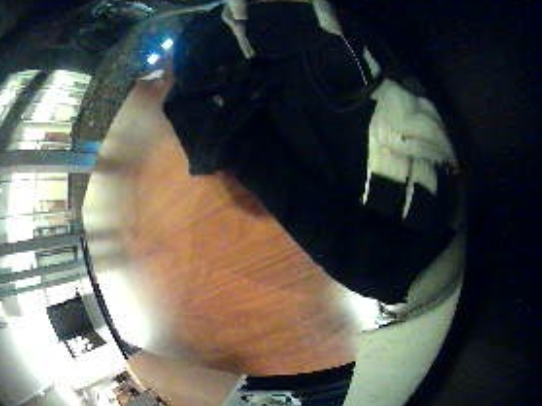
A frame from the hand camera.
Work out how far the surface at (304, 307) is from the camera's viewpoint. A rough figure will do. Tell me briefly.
Roughly 116 mm from the viewpoint.
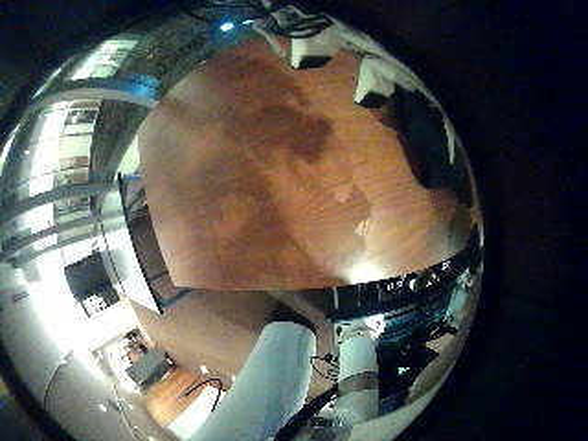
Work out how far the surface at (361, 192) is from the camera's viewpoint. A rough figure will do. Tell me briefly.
Roughly 149 mm from the viewpoint.
